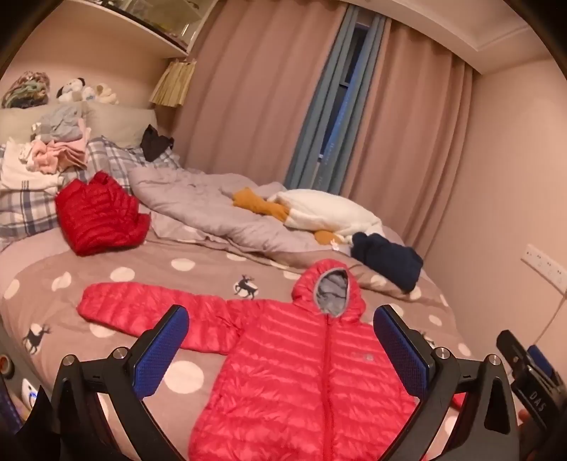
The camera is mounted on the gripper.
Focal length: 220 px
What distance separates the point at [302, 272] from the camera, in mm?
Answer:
705 mm
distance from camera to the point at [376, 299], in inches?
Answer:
27.2 in
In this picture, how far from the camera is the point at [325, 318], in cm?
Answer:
51.2 cm
